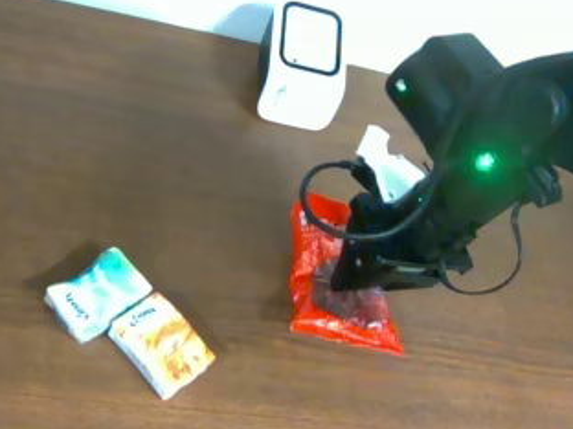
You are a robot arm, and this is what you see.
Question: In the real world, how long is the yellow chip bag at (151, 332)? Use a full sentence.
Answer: Tip to tip, the yellow chip bag at (151, 332) measures about 7.6 cm.

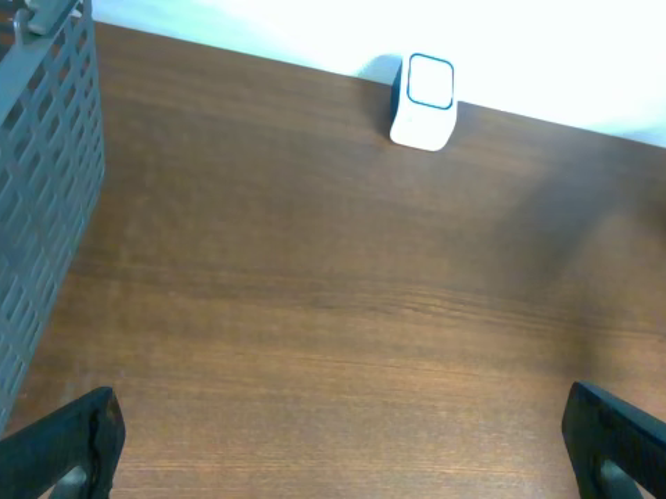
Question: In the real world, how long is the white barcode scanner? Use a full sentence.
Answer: Tip to tip, the white barcode scanner measures about 13.8 cm.

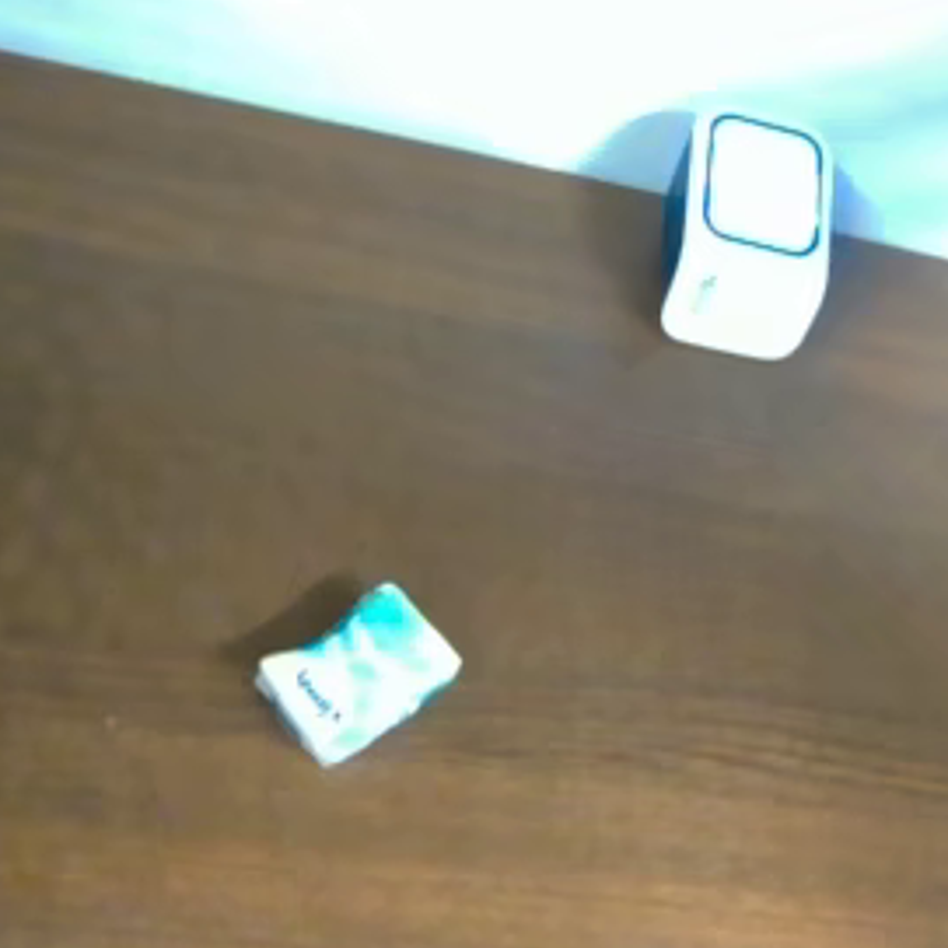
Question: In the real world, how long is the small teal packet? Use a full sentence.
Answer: Tip to tip, the small teal packet measures about 7.4 cm.

